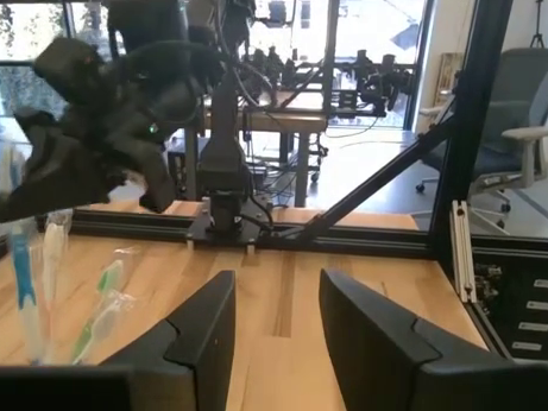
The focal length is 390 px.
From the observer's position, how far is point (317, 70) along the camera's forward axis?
2.11 meters

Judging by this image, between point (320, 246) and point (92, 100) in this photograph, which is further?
point (320, 246)

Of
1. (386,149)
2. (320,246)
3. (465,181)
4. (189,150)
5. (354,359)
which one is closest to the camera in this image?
(354,359)

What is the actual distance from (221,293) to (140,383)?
0.170ft

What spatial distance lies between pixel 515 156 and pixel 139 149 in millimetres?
2580

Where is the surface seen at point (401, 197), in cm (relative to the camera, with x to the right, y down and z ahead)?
(101.2, -6.1, 316.5)

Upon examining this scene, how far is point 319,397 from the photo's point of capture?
39.0 centimetres

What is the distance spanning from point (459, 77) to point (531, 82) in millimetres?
2449

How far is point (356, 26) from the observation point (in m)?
4.26

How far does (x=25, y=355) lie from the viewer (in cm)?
41.9

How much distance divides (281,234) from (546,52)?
2610mm

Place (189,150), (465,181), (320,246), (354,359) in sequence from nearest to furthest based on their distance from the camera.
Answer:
(354,359) → (465,181) → (320,246) → (189,150)

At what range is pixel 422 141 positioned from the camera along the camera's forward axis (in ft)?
1.92

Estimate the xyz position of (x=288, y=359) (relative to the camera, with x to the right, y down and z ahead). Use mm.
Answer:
(16, 175, 437)

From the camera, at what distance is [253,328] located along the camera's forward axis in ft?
1.58

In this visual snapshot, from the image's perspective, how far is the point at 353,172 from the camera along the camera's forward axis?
11.215ft

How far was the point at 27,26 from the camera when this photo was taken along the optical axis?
4.24m

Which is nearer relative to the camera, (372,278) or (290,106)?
(372,278)

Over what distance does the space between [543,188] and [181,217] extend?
12.727 feet

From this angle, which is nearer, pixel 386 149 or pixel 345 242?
pixel 345 242

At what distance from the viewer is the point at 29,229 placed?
0.995ft

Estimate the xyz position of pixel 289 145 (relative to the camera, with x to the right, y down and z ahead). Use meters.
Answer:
(0.097, -0.398, 2.581)

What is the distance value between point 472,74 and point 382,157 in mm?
3449
